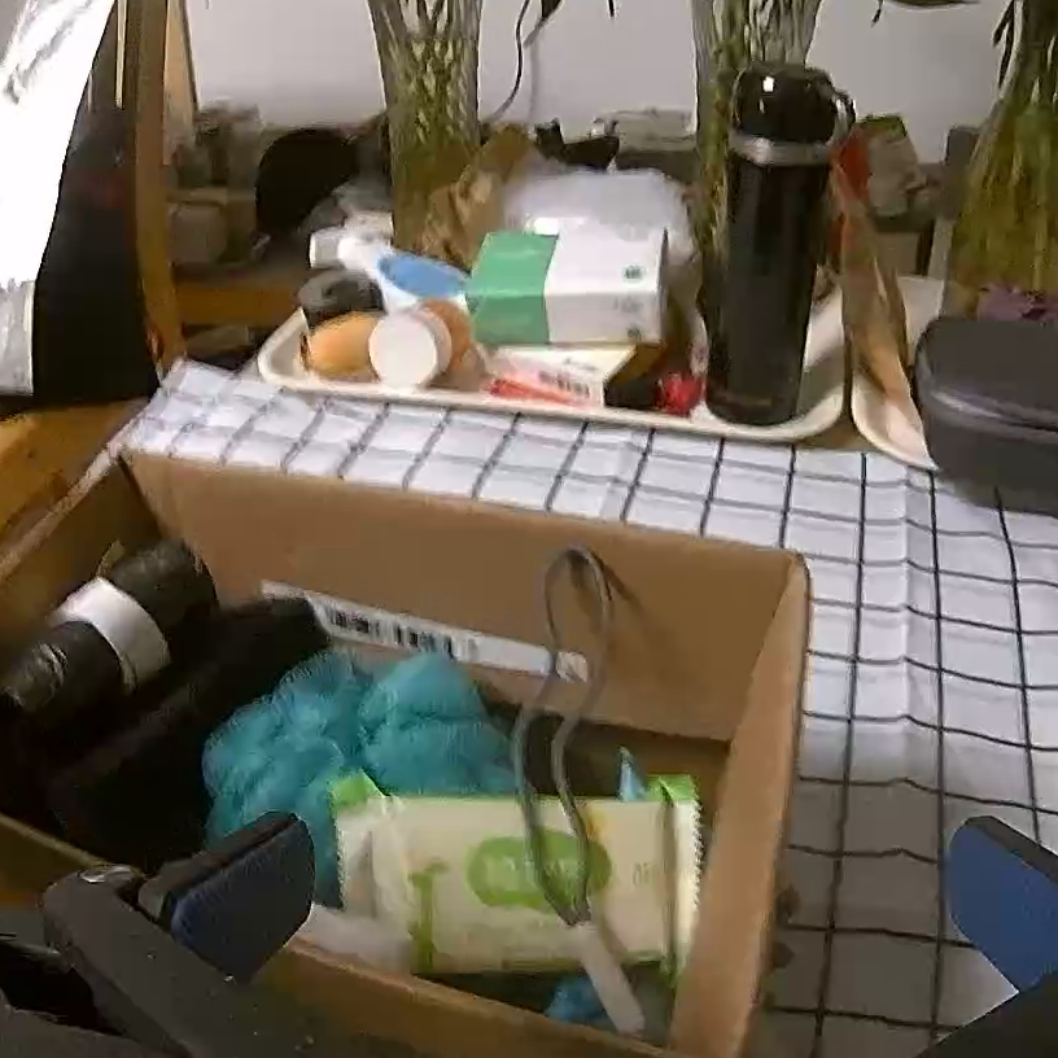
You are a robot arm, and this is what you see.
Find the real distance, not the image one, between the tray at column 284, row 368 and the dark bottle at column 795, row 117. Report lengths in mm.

Looks like 410 mm.

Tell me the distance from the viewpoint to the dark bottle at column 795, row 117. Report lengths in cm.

Its depth is about 50.7 cm.

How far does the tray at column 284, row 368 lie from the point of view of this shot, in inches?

26.9 in.

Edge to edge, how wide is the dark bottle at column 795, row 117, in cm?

Close to 6.3 cm.

